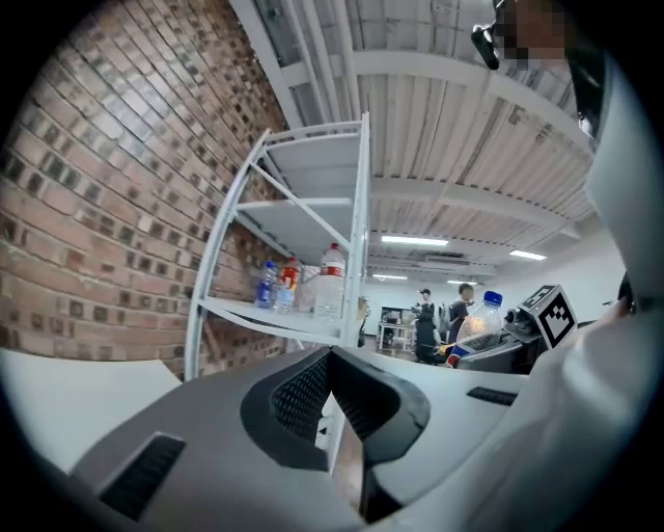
(1) Depth check: which is nearer the camera, the spot at (462, 176) or the spot at (427, 271)?
Solution: the spot at (462, 176)
(2) Which has more distance from the camera: the spot at (241, 162) or the spot at (450, 285)?
Solution: the spot at (450, 285)
(3) Estimate the real-world distance between the spot at (437, 179) and the spot at (462, 176).
Solution: ~36 cm
(4) From where this photo was taken, how far away is the spot at (437, 179)?
Solution: ~185 cm
(5) From this vantage point, how far off is the spot at (376, 190)?
Solution: ~203 cm
(6) What is the true 3D distance from the spot at (427, 271) to the spot at (376, 190)?
Solution: ~380 cm
